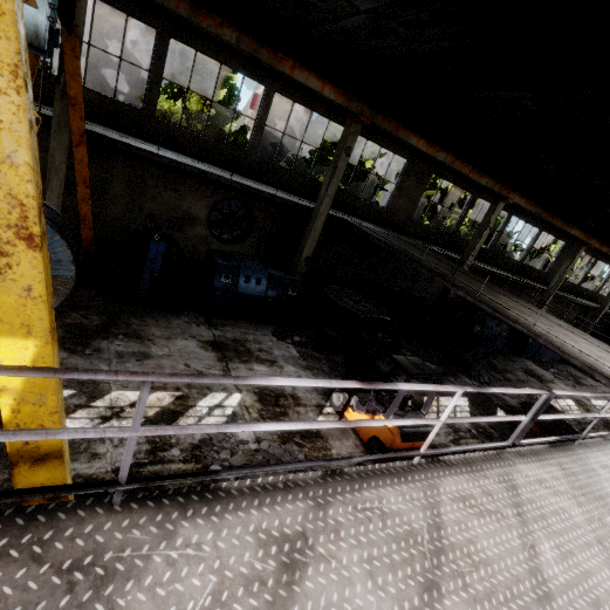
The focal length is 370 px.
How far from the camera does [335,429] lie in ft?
30.9

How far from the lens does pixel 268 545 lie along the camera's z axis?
5.33ft

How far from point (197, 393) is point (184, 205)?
396 inches

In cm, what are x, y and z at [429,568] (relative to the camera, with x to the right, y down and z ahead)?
(63, 134, 181)

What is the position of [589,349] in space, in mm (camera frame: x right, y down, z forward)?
(7609, 1222, 9828)

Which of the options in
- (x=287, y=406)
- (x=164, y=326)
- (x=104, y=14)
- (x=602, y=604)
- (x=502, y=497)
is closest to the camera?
(x=602, y=604)

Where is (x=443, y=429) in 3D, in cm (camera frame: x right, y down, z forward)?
(433, 392, 1144)

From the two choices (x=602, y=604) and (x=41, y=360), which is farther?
(x=41, y=360)

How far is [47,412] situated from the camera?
2681 millimetres

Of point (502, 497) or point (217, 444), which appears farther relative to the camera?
point (217, 444)

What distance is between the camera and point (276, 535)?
5.52 feet

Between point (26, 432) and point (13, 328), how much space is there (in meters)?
1.55

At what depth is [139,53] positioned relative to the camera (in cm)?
6391

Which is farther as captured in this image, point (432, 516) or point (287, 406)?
point (287, 406)

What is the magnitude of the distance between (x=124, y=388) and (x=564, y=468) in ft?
25.8

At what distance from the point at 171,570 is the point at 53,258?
21.7 feet

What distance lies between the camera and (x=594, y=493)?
3080 mm

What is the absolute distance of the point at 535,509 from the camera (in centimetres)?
257

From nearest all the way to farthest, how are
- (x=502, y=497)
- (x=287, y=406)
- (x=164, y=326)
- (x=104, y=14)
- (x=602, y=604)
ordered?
(x=602, y=604)
(x=502, y=497)
(x=287, y=406)
(x=164, y=326)
(x=104, y=14)

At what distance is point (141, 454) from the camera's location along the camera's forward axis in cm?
665

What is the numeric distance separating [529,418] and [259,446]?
606 cm

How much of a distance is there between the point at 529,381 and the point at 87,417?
2026 cm

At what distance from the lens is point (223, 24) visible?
1144 cm
